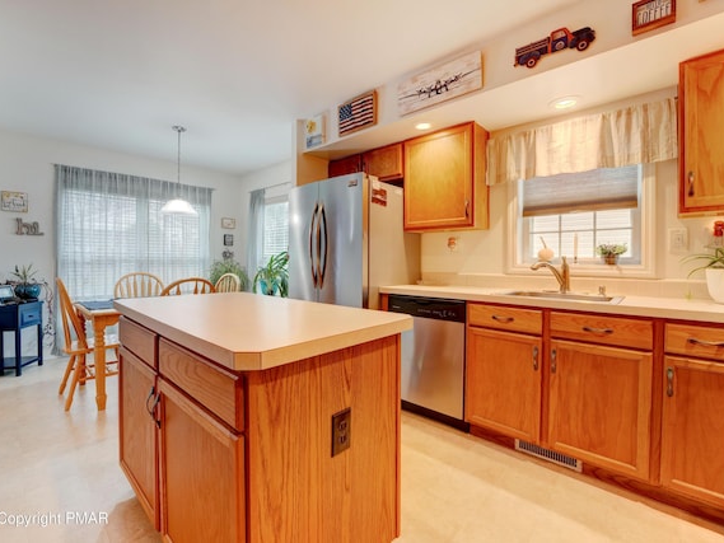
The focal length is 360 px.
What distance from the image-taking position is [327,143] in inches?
120

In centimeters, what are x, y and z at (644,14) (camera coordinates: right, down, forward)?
(124, -113, 162)

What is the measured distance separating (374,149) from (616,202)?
5.98 ft

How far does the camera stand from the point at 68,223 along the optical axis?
3949 millimetres

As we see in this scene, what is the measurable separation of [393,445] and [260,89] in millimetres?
2661

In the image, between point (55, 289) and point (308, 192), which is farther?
point (55, 289)

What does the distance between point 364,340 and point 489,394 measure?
1.49 meters

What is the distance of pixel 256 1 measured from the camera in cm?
182

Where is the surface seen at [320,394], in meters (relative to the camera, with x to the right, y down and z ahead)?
(-0.11, 0.32, 0.94)

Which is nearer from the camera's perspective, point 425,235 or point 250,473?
point 250,473

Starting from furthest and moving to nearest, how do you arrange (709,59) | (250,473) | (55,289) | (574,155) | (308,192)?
1. (55,289)
2. (308,192)
3. (574,155)
4. (709,59)
5. (250,473)

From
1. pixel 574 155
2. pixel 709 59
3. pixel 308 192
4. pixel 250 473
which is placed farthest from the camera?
pixel 308 192

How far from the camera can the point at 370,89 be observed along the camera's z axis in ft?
8.99

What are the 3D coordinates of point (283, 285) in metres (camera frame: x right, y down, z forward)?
(-0.97, 0.17, 4.38)

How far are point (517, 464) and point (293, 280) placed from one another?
207cm

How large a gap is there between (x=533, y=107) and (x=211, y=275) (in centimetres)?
441

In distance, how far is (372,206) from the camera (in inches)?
104

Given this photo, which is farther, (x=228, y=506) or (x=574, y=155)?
(x=574, y=155)

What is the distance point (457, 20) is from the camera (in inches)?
76.8

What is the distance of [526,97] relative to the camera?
2176mm

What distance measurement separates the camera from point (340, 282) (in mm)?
2727

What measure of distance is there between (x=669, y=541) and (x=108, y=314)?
3204 mm

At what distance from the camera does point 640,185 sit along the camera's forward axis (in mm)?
2237
